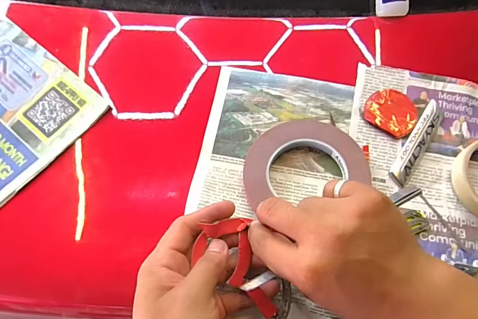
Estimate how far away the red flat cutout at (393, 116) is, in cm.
37.2
